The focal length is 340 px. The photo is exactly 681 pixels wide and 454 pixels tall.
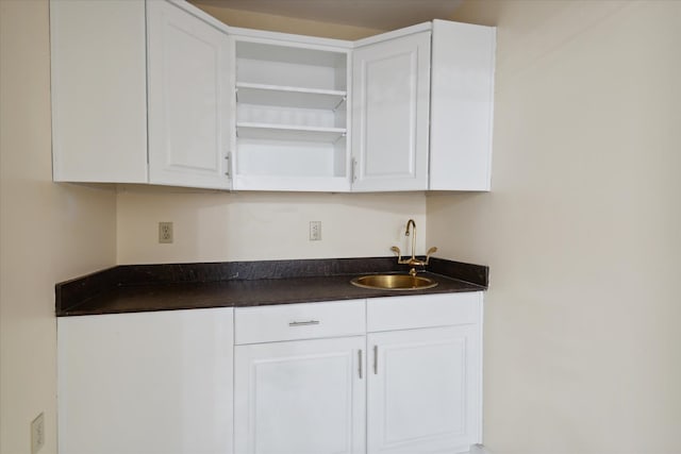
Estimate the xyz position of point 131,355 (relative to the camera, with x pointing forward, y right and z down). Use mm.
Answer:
(1327, -822, 506)

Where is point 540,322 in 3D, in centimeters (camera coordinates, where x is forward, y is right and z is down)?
(143, 84, 41)

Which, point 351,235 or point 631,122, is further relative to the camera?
point 351,235

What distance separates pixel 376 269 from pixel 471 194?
0.75 meters

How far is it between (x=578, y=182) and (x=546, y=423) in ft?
3.22

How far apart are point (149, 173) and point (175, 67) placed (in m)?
0.48

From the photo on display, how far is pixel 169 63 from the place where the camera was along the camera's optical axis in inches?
56.0

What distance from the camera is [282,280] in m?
1.99

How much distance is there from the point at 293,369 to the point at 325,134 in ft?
4.09

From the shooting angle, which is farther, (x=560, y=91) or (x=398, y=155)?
(x=398, y=155)

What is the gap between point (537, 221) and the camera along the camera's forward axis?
4.68ft

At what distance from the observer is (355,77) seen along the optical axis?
1801mm

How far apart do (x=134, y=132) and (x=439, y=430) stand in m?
1.95

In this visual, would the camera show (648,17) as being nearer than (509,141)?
Yes

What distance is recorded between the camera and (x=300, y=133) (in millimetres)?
1892

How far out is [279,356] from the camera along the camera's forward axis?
1485 mm

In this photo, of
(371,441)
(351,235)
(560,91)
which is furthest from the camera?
(351,235)

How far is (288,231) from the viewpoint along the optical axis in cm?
207

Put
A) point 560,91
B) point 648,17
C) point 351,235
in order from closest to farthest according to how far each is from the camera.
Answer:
point 648,17 → point 560,91 → point 351,235

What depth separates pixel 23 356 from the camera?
109cm

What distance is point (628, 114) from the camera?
42.2 inches

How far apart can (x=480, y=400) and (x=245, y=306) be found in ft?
4.23

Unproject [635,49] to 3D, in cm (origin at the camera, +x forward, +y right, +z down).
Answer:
(105, 92, -55)
